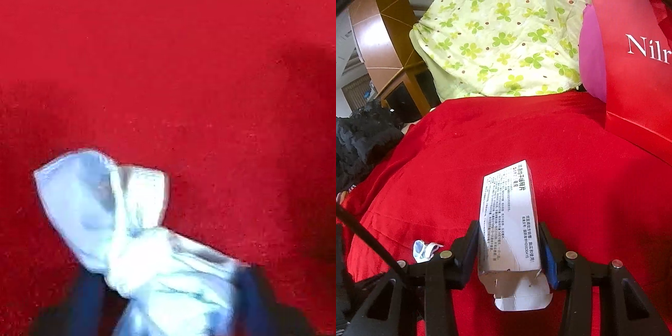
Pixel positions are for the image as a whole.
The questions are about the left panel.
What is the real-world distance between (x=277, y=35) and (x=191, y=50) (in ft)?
0.225

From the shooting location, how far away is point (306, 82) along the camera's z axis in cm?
20.9

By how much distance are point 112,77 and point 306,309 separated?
13.2 centimetres

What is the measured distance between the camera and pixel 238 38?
21.4 cm

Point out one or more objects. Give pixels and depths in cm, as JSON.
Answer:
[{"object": "red blanket", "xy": [44, 31], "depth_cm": 18.1}, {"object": "knotted white tissue wad", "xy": [143, 266], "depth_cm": 10.7}]

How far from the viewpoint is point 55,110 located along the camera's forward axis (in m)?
0.156

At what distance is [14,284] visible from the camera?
0.381 ft

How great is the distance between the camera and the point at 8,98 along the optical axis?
0.154m

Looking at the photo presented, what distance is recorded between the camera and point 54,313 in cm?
8.8

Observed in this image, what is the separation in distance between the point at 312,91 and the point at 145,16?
0.345 feet

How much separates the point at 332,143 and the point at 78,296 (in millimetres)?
151

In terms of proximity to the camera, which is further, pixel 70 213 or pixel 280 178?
pixel 280 178

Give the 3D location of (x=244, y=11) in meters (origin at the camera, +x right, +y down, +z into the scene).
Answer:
(0.050, -0.102, 0.232)

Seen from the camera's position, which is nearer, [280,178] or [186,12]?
[280,178]

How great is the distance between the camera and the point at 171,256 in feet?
0.358

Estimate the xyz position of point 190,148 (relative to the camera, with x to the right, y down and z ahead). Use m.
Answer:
(0.010, -0.008, 0.162)

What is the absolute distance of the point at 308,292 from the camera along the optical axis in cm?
14.0

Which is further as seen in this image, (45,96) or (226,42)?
(226,42)
